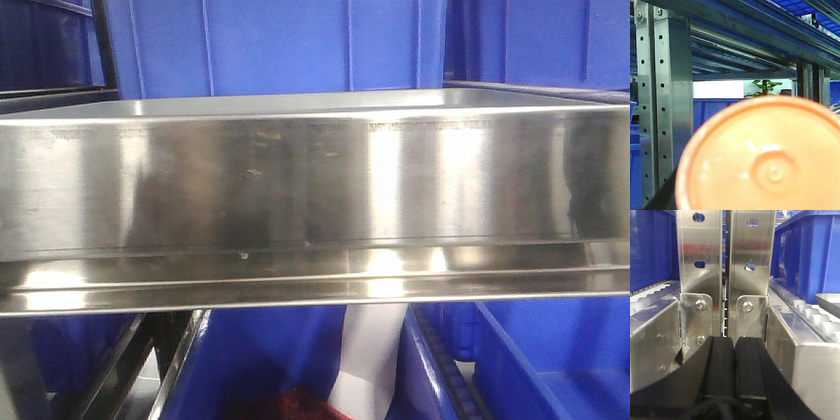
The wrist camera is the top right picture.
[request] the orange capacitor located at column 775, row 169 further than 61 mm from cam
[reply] Yes
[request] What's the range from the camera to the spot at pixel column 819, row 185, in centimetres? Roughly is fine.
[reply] Approx. 8 cm
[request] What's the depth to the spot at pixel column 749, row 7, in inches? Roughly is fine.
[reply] Approx. 26 in
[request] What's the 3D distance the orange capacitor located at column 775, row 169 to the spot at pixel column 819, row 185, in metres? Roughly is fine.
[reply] Approx. 0.01 m
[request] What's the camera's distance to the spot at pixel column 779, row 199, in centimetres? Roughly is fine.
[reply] Approx. 8 cm
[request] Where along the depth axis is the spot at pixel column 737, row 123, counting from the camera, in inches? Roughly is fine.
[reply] Approx. 3 in
